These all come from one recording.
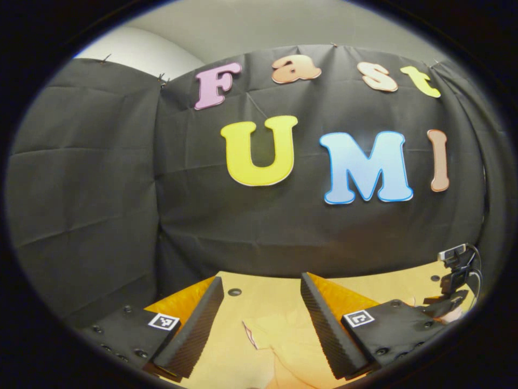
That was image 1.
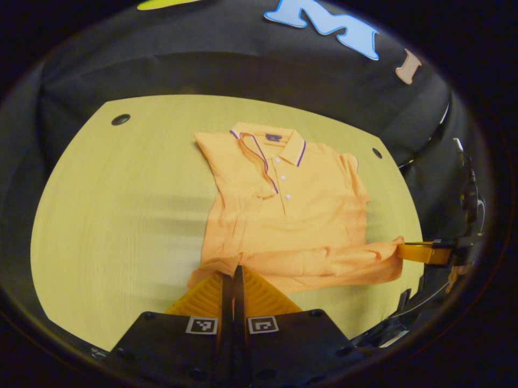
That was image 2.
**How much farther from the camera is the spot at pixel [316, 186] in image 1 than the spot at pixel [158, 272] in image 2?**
206 millimetres

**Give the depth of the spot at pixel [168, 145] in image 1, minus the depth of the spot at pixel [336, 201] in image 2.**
131 millimetres

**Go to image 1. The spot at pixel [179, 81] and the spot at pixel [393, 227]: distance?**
936 millimetres

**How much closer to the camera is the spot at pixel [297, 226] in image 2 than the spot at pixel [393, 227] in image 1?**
48 millimetres

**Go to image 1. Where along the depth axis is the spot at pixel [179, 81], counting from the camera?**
491 millimetres

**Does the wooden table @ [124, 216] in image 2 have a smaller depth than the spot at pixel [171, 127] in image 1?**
Yes

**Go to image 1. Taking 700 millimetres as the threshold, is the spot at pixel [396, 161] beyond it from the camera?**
No

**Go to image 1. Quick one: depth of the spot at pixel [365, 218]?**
383 millimetres

